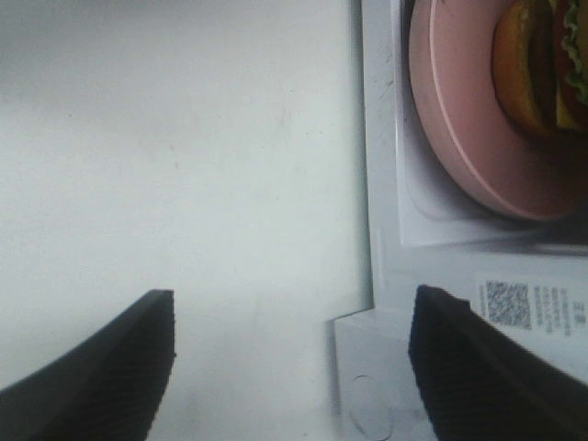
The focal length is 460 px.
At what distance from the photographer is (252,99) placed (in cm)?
28.9

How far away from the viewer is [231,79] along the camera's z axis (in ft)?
0.924

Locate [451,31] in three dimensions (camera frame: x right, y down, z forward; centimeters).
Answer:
(10.7, -11.6, 31.4)

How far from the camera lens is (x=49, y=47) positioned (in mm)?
231

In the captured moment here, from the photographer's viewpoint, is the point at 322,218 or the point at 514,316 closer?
the point at 514,316

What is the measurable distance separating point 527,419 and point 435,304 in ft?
0.123

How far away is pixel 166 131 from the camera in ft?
0.852

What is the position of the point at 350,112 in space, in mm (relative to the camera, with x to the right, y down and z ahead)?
(41, -64, 328)

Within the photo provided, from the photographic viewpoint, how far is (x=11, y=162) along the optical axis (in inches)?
8.71

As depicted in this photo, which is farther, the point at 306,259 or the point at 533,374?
the point at 306,259

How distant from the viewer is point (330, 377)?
0.308 meters

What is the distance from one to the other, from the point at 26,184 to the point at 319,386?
21.0 cm

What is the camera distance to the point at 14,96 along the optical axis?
223 mm

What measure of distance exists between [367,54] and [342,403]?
229 millimetres

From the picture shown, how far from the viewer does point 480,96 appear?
326 millimetres

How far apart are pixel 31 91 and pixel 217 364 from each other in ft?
0.576

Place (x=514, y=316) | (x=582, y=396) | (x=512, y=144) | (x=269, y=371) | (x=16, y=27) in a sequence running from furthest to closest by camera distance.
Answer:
(x=512, y=144), (x=269, y=371), (x=16, y=27), (x=514, y=316), (x=582, y=396)

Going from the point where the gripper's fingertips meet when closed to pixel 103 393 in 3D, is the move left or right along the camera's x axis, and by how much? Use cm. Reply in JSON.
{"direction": "left", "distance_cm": 3.2}

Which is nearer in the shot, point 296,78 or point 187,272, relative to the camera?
point 187,272

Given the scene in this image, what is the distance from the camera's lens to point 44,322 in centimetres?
22.5

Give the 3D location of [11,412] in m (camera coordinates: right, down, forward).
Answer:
(-0.040, 0.030, 0.066)

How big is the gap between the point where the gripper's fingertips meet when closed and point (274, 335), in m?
0.176

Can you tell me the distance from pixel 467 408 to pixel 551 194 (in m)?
0.284

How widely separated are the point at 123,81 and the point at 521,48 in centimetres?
25.7

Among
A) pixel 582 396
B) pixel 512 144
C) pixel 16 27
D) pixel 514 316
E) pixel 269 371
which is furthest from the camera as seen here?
pixel 512 144

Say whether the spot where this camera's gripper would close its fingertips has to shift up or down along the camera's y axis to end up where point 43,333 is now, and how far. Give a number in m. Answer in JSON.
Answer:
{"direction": "down", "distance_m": 0.033}

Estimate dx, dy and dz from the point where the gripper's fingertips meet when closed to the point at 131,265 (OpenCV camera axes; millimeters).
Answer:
(-87, 2, 127)
